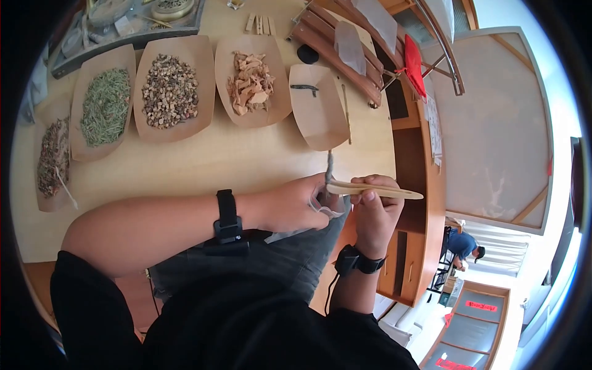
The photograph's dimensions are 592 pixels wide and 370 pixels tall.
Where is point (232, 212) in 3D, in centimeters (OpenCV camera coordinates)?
(-8.0, 3.4, 21.9)

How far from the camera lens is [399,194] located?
262 mm

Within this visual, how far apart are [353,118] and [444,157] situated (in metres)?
0.759

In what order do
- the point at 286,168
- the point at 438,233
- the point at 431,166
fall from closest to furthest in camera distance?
the point at 286,168 → the point at 431,166 → the point at 438,233

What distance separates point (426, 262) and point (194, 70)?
112.0 cm

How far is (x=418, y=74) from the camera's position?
1.074 ft

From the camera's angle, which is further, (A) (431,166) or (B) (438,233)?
(B) (438,233)

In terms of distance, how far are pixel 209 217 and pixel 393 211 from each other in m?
0.270

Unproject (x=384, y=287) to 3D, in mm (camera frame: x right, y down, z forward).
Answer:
(527, 626, 938)

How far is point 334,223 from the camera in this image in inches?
21.19

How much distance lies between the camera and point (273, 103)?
297 mm

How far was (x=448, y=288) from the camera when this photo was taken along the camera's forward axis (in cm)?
164.1

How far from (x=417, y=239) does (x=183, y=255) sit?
93.5 centimetres

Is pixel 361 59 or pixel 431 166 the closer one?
pixel 361 59

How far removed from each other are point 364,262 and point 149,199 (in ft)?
1.224

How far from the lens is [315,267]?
50.7 cm

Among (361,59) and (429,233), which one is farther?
(429,233)

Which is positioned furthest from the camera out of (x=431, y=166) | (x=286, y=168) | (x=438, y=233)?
(x=438, y=233)

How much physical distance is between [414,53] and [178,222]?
0.569 meters

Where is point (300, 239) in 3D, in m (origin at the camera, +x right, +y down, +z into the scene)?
(0.006, 0.151, 0.507)

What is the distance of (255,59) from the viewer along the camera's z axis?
0.271 meters

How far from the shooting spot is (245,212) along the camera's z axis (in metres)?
0.234

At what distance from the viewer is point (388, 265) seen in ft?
2.891
